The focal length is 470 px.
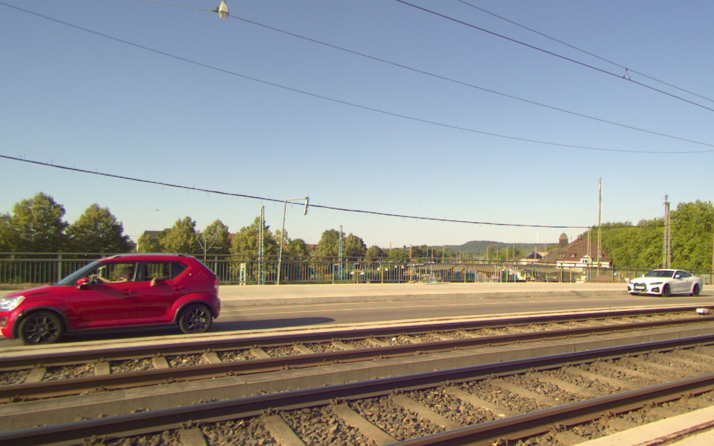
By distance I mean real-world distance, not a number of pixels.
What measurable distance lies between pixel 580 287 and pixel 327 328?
19.0 m

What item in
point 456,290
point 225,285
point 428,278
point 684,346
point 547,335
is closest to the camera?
point 684,346

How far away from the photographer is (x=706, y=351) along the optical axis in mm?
6737

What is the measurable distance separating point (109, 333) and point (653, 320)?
35.9 feet

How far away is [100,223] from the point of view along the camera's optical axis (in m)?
72.1

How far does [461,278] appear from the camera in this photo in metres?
24.6

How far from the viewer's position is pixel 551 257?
28185mm

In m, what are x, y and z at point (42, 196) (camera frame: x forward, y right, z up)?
(64.94, -41.25, 3.23)

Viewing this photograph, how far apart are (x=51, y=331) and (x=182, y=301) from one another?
2.64m

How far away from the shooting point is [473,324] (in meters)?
9.22

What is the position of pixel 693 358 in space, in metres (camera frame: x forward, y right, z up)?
(6.32, 4.82, -1.86)

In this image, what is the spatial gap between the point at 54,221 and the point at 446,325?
70.8 m

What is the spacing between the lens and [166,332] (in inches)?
314

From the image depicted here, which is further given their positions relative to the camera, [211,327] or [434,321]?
[211,327]

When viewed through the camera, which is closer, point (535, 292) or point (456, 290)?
point (456, 290)

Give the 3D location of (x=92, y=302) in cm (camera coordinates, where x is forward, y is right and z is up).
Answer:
(847, -460, -135)

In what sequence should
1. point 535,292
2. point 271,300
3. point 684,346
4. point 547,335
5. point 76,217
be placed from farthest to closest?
point 76,217, point 535,292, point 271,300, point 547,335, point 684,346

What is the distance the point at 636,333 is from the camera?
7810mm

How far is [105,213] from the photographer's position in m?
74.1

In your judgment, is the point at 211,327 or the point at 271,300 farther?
the point at 271,300

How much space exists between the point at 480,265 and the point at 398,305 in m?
12.7

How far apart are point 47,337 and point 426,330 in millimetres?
6805

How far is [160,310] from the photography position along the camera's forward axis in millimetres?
8995
